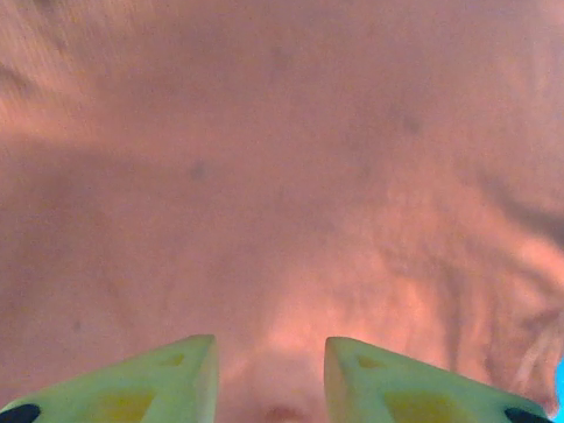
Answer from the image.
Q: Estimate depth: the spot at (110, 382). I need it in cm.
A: 7.0 centimetres
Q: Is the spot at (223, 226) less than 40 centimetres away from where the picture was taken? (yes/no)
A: Yes
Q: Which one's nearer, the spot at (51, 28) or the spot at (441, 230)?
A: The spot at (51, 28)
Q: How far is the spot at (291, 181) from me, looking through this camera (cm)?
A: 20.6 centimetres
